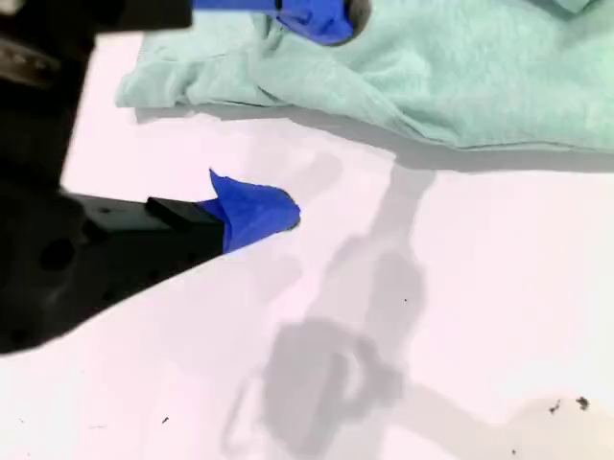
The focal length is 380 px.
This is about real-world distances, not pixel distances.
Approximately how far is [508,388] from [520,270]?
0.132ft

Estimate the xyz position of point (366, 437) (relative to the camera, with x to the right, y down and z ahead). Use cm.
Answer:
(2.2, 7.8, 14.5)

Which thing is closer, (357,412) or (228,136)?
(357,412)

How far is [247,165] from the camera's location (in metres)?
0.197

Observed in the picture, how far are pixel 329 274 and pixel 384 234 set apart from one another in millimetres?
30

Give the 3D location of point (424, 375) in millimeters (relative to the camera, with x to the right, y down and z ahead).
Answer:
(42, 52, 139)

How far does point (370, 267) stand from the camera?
158 millimetres

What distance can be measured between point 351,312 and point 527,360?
6.5cm

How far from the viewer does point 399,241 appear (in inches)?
6.07

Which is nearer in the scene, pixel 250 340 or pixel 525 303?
pixel 525 303

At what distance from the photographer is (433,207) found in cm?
15.0

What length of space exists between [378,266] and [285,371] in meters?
0.062

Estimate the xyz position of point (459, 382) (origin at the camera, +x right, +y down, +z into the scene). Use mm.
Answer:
(53, 53, 133)

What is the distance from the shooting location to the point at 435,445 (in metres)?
0.132

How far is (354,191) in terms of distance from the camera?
0.553 feet

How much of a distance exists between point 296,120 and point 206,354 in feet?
0.415

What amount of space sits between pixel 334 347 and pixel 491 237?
76mm

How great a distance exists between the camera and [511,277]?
0.133 metres

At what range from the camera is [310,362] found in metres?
0.163

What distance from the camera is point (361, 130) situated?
0.173 metres
